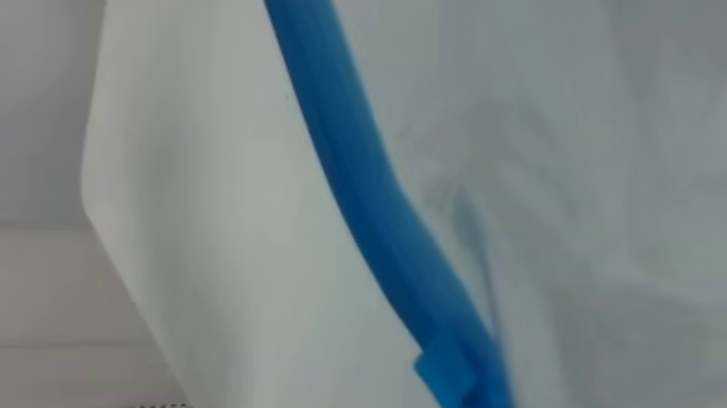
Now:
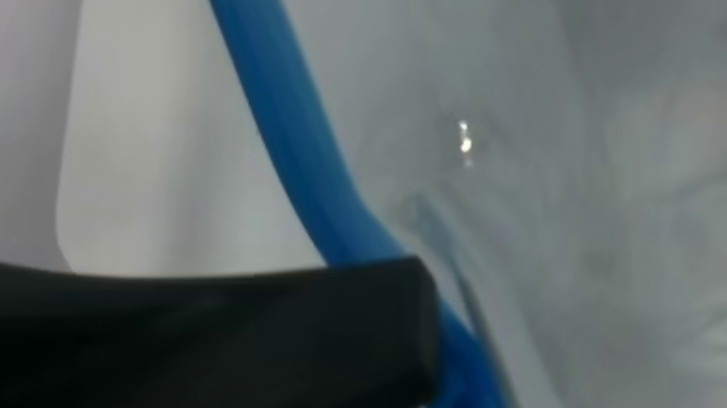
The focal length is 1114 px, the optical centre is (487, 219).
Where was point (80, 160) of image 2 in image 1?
[108, 121]
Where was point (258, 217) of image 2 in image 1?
[287, 183]
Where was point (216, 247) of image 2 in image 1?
[243, 212]
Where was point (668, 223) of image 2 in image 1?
[707, 199]
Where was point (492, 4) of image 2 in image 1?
out of view
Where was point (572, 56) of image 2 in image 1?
[613, 28]
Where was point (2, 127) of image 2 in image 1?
[31, 85]
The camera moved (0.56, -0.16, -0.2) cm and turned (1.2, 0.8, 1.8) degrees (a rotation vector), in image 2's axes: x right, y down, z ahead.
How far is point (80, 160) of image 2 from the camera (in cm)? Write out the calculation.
Same point in image 1: (108, 121)
Lens distortion: small
With the camera's turn undone = (108, 121) rotated by (-1.2, -0.8, -1.8) degrees = (89, 156)
Disparity in x = 89 - 80 = 9 px, too small to triangulate
Estimated depth ~ 71.9 cm
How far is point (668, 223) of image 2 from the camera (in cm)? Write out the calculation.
Same point in image 1: (707, 199)
Lens distortion: small
With the camera's turn undone = (707, 199) rotated by (-1.2, -0.8, -1.8) degrees = (690, 216)
Disparity in x = 690 - 668 = 22 px
Pixels from centre = 690 - 487 = 203 px
Depth = (focal length * move right - pixels from centre * move ahead) / disparity = (1114 * 0.56 - 203 * (-0.2)) / 22 = (623.84 - (-40.6)) / 22 = 664.44 / 22 = 30.2 cm
